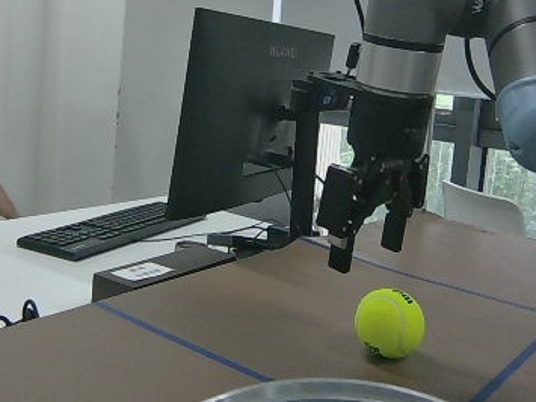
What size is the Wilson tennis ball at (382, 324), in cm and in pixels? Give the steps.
Real span ≈ 6.7 cm
Endpoints: (355, 324), (425, 324)
Apparent span = 425 − 355 = 70 px
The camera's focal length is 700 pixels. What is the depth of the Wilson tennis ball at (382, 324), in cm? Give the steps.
Distance = focal length × real span / apparent span = 700 × 6.7 / 70 = 67.0 cm
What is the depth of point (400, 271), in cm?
98.7
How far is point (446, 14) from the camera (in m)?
0.587
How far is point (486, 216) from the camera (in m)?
2.008
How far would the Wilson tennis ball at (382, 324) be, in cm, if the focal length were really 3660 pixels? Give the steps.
Distance = focal length × real span / apparent span = 3660 × 6.7 / 70 = 350.3 cm
